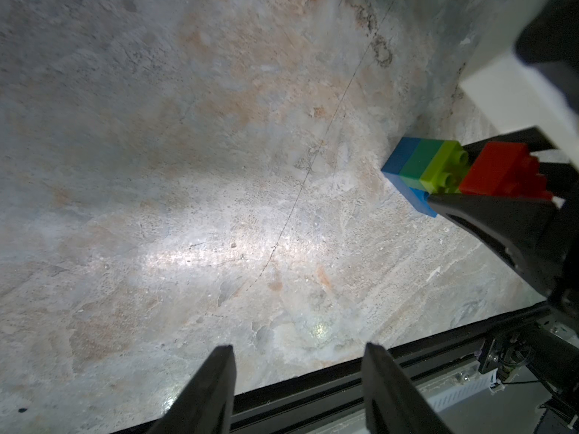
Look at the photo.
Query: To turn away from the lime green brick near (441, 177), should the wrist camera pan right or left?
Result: Left.
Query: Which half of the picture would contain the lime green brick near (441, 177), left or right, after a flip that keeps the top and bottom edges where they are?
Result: Left.
